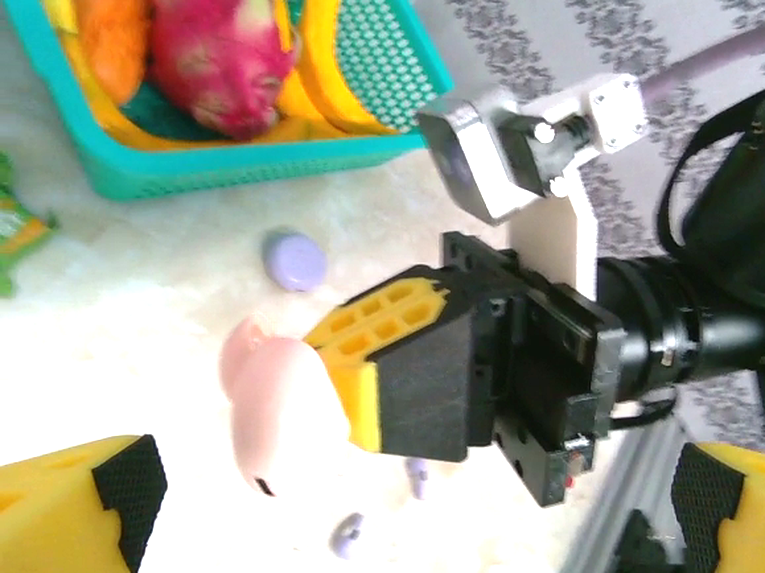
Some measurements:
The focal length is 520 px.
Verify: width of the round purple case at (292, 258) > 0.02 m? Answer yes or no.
Yes.
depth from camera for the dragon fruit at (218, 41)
About 0.357 m.
